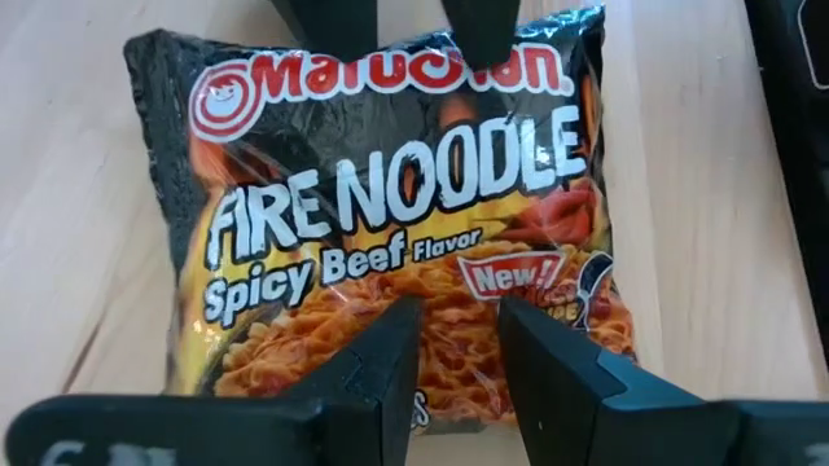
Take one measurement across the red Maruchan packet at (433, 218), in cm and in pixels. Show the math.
Physical size: about 12.3 cm
Opposite edges: (170, 242), (605, 203)
Size in pixels = sqrt((605 - 170)^2 + (242 - 203)^2) = 437 px
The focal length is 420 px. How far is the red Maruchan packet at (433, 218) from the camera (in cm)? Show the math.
Distance from the camera = focal length * physical size / size in pixels = 420 * 12.3 / 437 = 11.8 cm
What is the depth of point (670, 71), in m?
0.151
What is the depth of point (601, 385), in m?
0.062
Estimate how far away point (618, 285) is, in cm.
13.3
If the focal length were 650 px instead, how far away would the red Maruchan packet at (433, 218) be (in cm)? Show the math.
Distance from the camera = focal length * physical size / size in pixels = 650 * 12.3 / 437 = 18.3 cm
